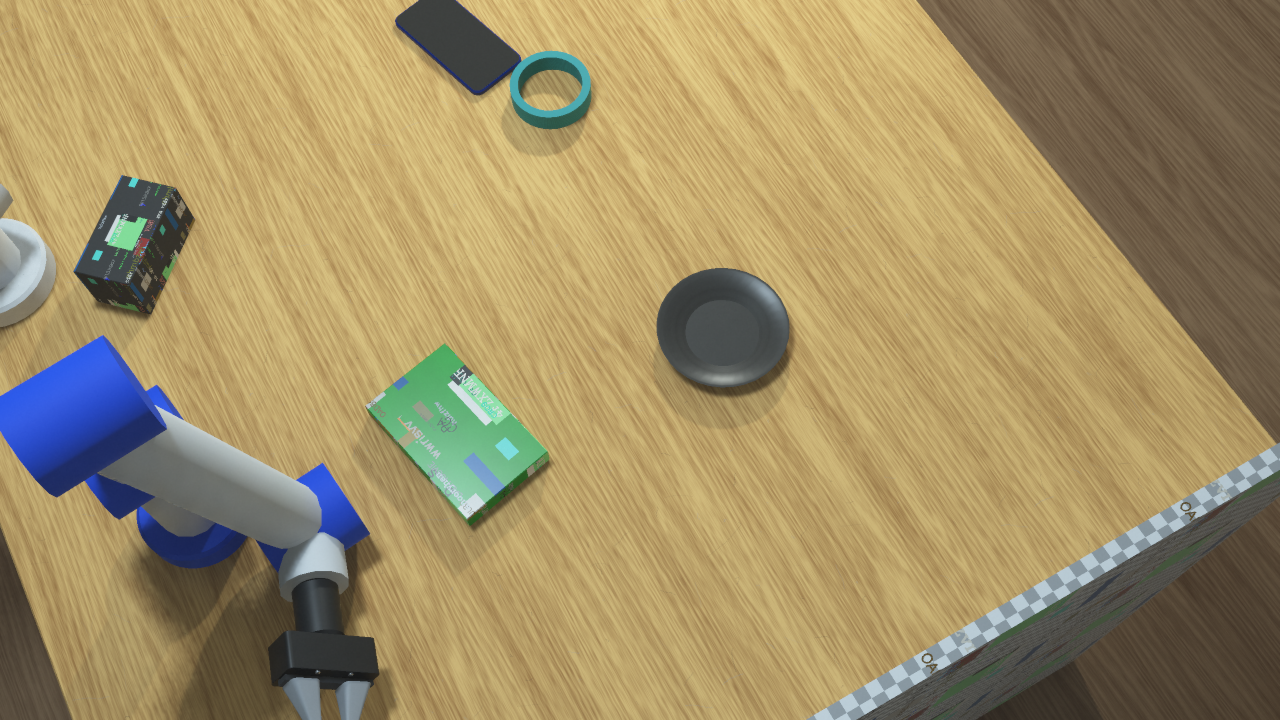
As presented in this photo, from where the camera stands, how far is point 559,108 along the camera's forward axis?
63.33 inches

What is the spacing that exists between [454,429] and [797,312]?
0.394 meters

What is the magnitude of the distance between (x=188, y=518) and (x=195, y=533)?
40mm

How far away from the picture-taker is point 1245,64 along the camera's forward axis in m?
2.703

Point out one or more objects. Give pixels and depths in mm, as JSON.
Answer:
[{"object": "plate", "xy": [722, 327], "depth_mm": 1480}, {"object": "phone", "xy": [459, 43], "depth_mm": 1641}]

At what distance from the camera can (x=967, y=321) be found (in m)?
1.483

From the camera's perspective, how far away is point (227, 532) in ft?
4.454

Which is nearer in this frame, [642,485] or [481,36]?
[642,485]

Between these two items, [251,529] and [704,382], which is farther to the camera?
[704,382]

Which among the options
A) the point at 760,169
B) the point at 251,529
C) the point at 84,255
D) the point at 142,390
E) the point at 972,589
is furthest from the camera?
the point at 760,169

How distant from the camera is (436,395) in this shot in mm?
1429

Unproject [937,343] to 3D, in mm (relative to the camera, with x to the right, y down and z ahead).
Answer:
(322, -18, 1472)

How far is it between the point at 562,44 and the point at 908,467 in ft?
2.172

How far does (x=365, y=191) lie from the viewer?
156.4cm

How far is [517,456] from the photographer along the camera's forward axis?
1.399 meters

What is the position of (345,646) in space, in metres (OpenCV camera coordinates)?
(-0.274, 0.266, 1.265)

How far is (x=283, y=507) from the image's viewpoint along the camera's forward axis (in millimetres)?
1241

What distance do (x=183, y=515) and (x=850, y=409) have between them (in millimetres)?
682
